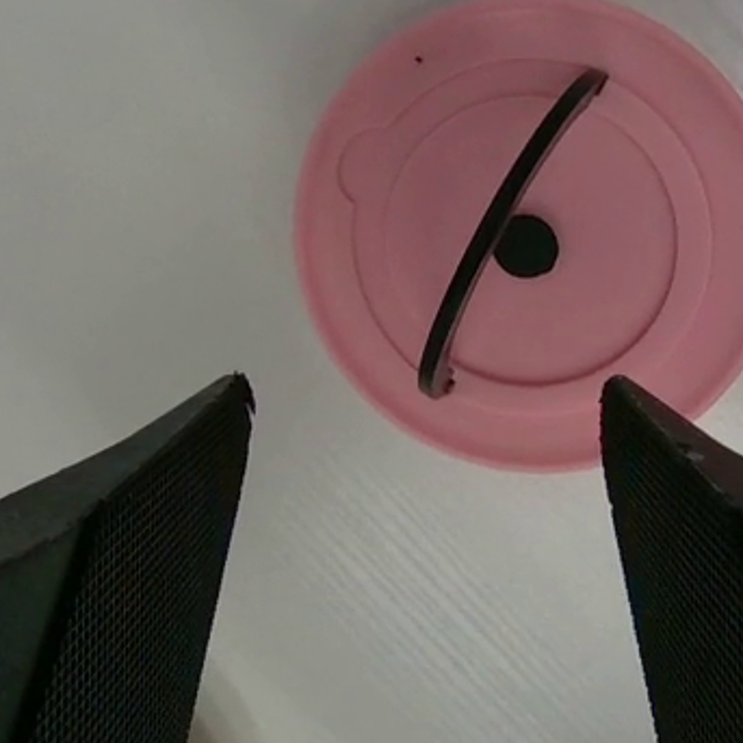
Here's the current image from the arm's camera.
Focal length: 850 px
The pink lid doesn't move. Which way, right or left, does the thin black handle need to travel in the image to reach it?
right
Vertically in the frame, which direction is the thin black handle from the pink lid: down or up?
down
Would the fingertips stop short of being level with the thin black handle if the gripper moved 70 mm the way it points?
no
